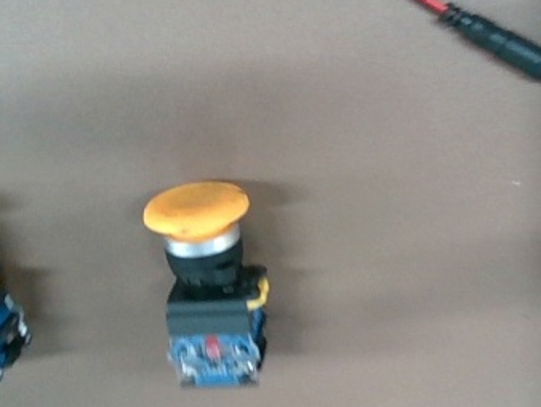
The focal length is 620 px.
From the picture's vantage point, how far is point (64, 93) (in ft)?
0.809

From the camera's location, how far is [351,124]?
0.237 meters

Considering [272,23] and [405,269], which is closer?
[272,23]

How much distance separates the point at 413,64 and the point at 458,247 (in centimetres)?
7.6

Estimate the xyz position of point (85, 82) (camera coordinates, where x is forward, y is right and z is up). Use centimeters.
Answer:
(24.4, -7.0, 4.6)

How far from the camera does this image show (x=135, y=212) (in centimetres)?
26.1

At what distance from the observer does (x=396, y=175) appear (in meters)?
0.242

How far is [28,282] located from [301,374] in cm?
12.7

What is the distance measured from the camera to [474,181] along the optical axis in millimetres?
239

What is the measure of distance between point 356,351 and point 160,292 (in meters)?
0.090

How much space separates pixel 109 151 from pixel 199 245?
5.7 cm

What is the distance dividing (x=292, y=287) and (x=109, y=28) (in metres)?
0.125

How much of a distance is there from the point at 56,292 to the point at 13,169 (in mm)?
57

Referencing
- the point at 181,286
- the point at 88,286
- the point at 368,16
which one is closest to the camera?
the point at 368,16

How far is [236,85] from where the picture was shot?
0.780 feet

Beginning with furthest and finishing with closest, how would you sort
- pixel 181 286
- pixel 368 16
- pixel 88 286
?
pixel 88 286
pixel 181 286
pixel 368 16

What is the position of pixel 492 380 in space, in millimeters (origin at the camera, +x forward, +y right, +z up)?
(269, 100, -80)

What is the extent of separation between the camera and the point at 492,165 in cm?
23.6

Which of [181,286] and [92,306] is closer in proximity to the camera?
[181,286]

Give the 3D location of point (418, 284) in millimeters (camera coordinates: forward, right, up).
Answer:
(257, 63, -34)

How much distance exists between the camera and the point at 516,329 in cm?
25.8

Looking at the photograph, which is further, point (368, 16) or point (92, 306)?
point (92, 306)

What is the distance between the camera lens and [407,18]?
0.222 meters
